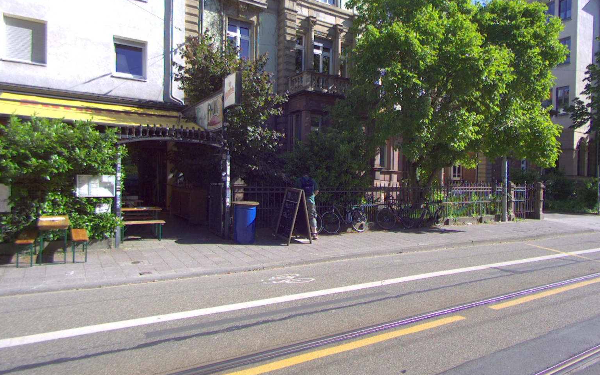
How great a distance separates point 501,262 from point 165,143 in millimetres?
12073

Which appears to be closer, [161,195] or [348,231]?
[348,231]

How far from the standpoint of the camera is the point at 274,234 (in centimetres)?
1030

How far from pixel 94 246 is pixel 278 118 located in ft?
34.8

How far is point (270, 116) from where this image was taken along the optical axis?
57.5 ft

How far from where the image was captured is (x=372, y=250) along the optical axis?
30.8 feet

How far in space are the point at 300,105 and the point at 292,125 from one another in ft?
3.63

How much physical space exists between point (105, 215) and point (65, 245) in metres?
0.94

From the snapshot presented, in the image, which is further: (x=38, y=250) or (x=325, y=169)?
(x=325, y=169)

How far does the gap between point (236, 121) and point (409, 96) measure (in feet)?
16.9

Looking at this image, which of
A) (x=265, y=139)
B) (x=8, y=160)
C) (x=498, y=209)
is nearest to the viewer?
(x=8, y=160)

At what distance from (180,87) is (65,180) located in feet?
25.0

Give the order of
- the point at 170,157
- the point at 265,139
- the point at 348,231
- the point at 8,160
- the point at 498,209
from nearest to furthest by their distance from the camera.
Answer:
the point at 8,160, the point at 265,139, the point at 348,231, the point at 170,157, the point at 498,209

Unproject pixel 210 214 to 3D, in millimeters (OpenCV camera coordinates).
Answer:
(-2568, 748, 10973)

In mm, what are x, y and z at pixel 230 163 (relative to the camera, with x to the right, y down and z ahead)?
(-1929, -647, 10550)

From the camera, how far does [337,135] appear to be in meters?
11.7

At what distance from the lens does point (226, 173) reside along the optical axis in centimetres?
1000

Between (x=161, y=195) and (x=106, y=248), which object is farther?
(x=161, y=195)

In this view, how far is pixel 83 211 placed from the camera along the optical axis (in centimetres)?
826

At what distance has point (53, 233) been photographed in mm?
8053

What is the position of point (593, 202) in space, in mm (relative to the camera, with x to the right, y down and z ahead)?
(16595, 785, 22044)

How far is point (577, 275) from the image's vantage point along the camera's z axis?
658 cm

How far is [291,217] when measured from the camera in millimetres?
9900
